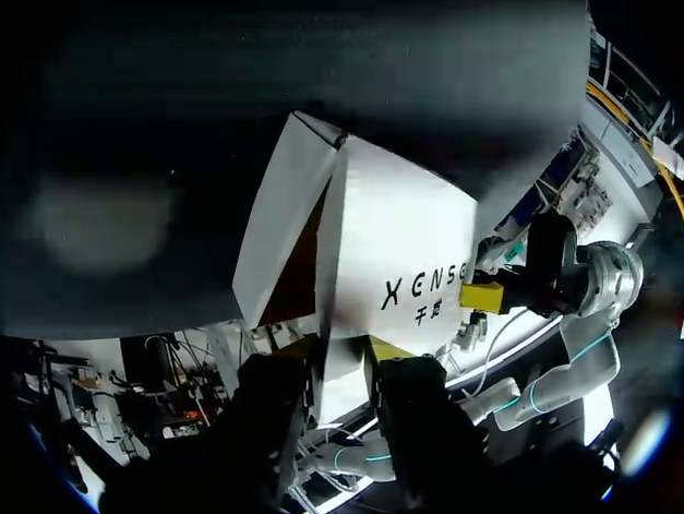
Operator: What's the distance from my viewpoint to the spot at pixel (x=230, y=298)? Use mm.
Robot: That's 188 millimetres.
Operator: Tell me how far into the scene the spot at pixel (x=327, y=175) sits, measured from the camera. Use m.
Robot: 0.078 metres from the camera.
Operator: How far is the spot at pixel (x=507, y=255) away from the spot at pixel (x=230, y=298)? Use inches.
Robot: I get 183.2 inches.
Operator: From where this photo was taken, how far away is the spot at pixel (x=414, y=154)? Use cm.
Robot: About 15.5 centimetres.
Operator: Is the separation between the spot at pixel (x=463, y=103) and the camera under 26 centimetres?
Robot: Yes
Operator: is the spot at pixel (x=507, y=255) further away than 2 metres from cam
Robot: Yes
